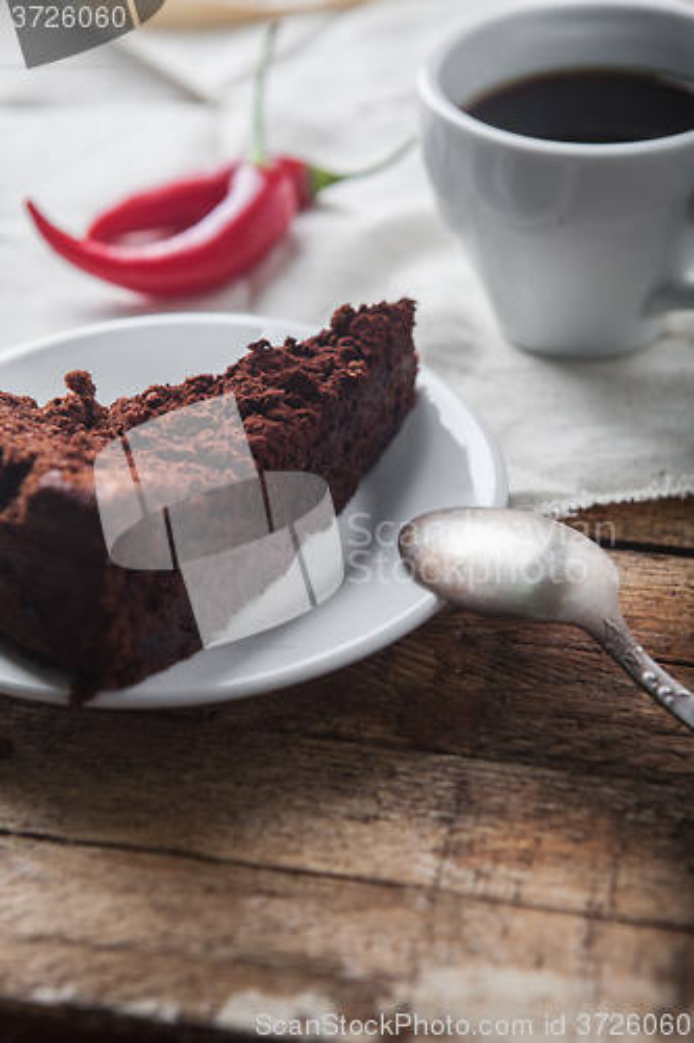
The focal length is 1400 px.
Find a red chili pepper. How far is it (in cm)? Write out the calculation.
Position in the image: (199, 217)
Edges: (82, 268), (407, 147)
Apparent size = √((407 - 82)² + (268 - 147)²) = 347 px
True size ≈ 8.4 cm
Distance = focal length × true size / apparent size = 1400 × 8.4 / 347 = 33.9 cm
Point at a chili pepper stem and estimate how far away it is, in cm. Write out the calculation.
Position in the image: (259, 99)
Edges: (257, 165), (271, 21)
Apparent size = √((271 - 257)² + (165 - 21)²) = 145 px
True size ≈ 3.7 cm
Distance = focal length × true size / apparent size = 1400 × 3.7 / 145 = 35.7 cm
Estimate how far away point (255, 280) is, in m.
0.34
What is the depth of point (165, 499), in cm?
24.1
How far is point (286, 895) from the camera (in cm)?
23.1
